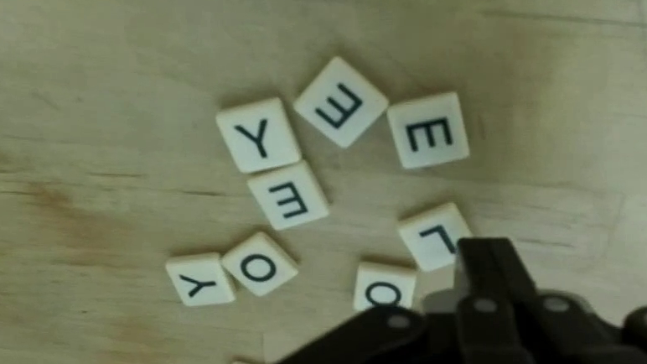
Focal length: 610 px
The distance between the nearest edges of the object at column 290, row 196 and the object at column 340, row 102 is 12mm.
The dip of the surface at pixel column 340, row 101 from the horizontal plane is 1°.
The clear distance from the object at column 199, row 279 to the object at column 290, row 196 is 24mm.
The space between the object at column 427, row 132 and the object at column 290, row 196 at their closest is 26mm.
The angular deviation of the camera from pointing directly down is 33°.
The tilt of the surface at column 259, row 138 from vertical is 88°.
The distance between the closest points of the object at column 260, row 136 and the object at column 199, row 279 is 35mm.
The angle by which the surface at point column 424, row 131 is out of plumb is 89°.
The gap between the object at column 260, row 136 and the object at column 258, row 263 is 23mm.
